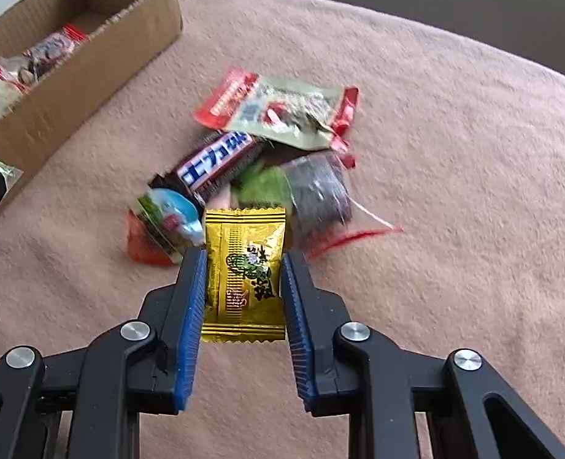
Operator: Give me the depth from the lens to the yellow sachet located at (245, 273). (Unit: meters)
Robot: 0.119 meters
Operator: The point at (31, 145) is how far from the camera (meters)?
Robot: 0.212 meters
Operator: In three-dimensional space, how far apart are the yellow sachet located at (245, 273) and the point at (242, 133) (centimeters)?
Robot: 12.4 centimeters
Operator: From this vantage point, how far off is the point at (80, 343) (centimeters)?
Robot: 17.7 centimeters
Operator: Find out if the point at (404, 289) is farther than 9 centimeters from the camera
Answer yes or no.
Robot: yes
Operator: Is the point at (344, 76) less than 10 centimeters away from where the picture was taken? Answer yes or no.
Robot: no
